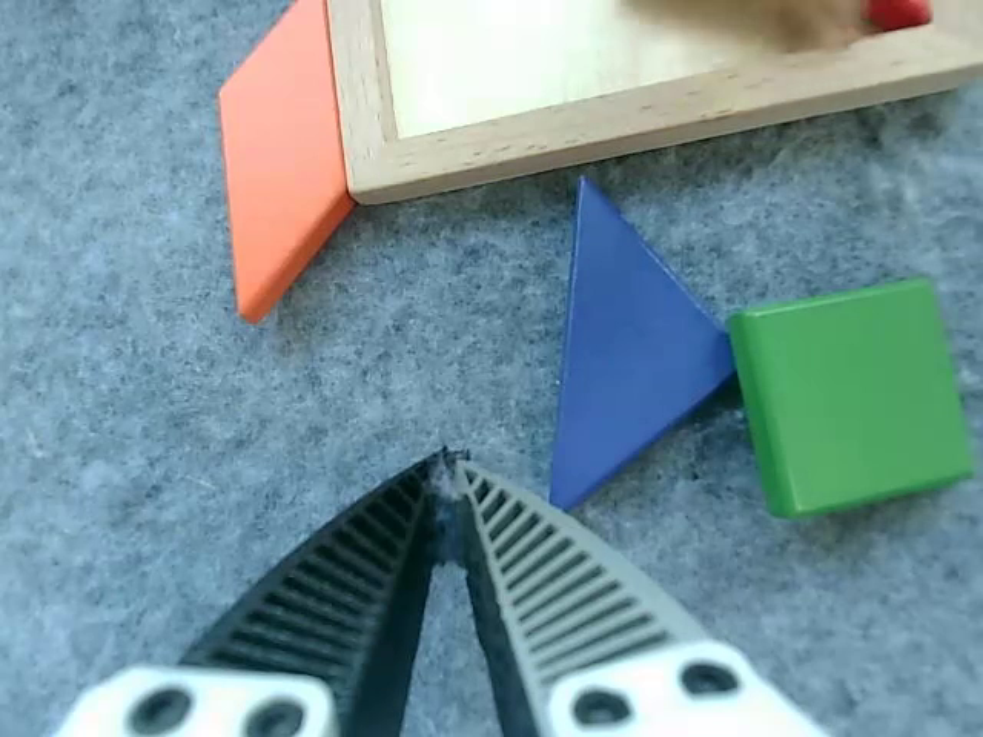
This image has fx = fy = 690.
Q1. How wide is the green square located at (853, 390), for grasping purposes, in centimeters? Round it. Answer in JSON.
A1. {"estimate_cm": 4}

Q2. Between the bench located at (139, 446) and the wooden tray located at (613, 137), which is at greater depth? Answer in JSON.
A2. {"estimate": "bench"}

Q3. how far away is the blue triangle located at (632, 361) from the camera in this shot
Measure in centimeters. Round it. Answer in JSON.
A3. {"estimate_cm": 13}

